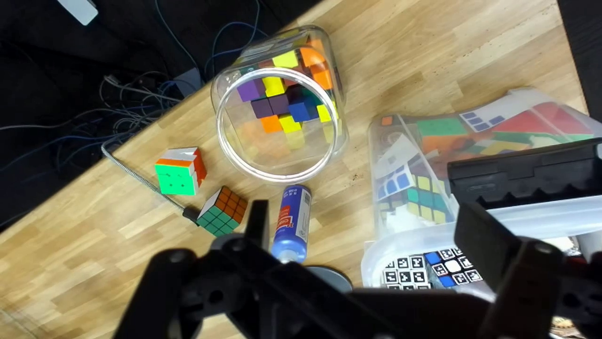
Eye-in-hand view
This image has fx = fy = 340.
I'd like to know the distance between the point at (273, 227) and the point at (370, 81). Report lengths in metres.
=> 0.309 m
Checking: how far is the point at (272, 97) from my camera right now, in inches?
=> 17.7 in
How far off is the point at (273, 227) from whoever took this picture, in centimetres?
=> 63.3 cm
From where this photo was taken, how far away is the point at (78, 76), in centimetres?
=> 129.4 cm
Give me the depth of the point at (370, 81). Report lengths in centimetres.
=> 49.0 cm
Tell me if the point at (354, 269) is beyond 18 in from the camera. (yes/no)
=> yes
